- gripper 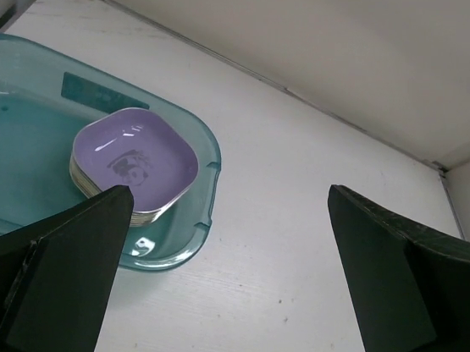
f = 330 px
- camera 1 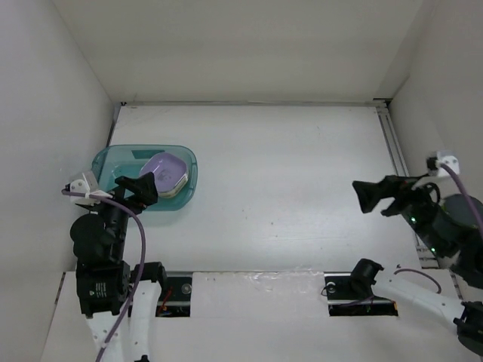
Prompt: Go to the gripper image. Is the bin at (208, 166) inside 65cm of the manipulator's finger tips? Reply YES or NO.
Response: YES

